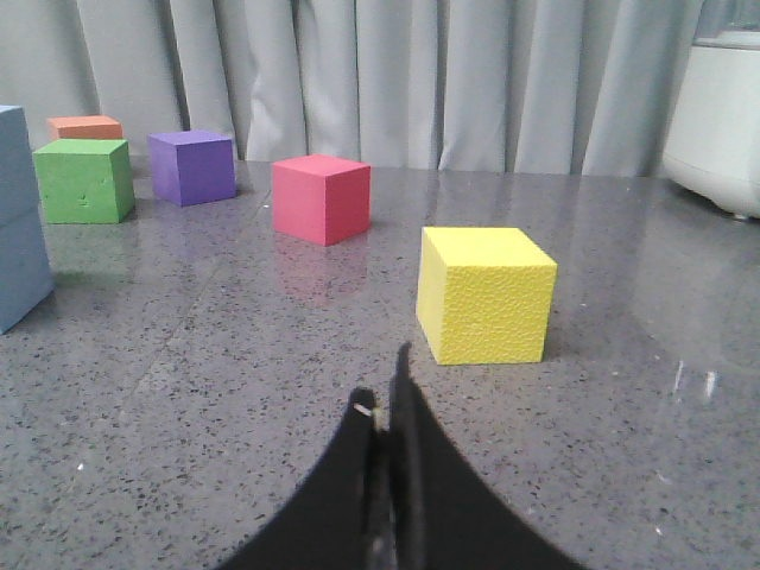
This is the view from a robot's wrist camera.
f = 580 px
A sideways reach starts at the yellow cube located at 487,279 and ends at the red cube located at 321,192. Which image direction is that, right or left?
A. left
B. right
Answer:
A
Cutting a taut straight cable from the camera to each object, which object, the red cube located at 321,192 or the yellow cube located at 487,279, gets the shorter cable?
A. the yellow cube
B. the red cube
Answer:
A
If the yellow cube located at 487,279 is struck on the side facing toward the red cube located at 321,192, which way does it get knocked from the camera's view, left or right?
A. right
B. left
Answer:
A
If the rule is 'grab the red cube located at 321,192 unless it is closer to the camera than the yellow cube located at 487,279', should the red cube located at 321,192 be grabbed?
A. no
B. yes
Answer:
B
